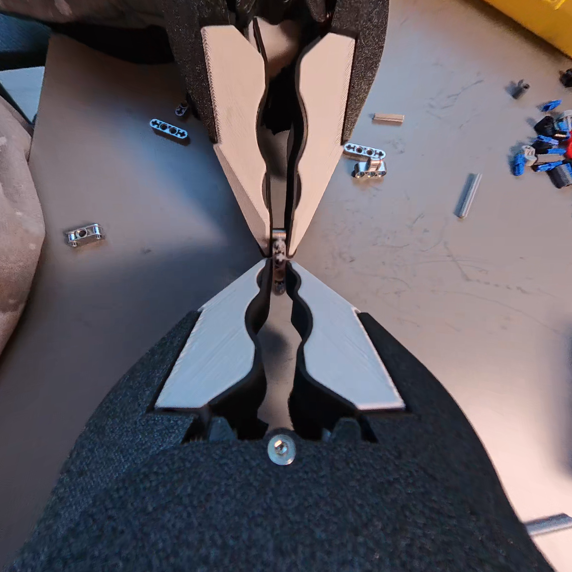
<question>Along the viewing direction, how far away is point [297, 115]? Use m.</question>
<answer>0.127 m</answer>
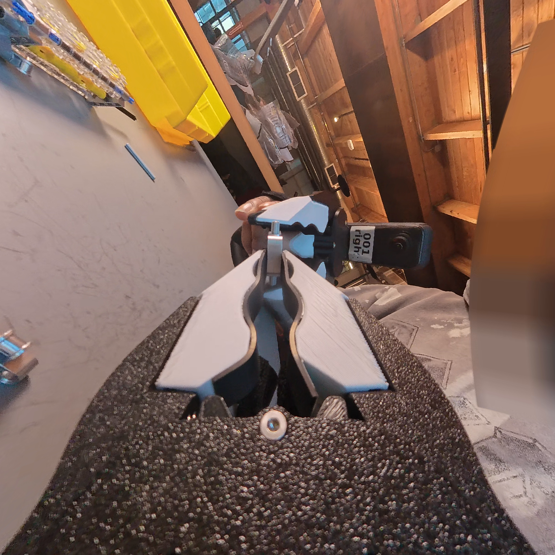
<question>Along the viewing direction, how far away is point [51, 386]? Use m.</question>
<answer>0.094 m</answer>
